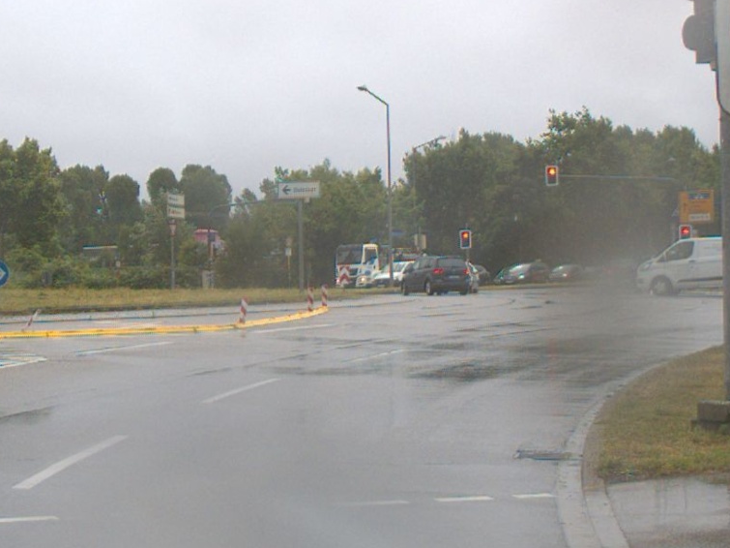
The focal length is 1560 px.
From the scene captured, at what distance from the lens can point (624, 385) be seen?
1724cm

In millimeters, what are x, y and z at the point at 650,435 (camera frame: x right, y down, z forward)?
(2231, 1205, 12572)

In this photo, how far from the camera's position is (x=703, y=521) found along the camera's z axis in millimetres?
9078

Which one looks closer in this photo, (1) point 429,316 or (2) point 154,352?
(2) point 154,352

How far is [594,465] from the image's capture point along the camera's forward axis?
37.8 feet

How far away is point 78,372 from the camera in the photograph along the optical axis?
19.7 metres

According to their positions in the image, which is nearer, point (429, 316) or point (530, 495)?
point (530, 495)

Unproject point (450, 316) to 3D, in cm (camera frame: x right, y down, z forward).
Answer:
(178, 86, 3358)

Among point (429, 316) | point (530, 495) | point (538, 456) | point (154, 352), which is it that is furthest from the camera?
point (429, 316)

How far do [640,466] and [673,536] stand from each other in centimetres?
242

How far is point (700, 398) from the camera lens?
15.4 meters

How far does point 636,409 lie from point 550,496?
4034 millimetres

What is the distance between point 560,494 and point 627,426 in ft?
8.54

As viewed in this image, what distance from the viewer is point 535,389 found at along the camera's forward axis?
17.5 meters

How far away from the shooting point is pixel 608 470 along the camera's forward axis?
11211 mm

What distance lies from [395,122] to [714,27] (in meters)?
37.1

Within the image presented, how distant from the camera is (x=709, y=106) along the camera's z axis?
875 centimetres

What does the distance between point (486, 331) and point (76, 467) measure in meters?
17.9

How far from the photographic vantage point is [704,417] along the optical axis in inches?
513

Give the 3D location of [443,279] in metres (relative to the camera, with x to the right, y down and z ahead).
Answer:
(3.29, 0.23, 67.14)

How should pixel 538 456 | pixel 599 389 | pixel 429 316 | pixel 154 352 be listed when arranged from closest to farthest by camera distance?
pixel 538 456
pixel 599 389
pixel 154 352
pixel 429 316

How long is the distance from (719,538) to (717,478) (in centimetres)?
259

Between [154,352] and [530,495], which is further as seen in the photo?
[154,352]
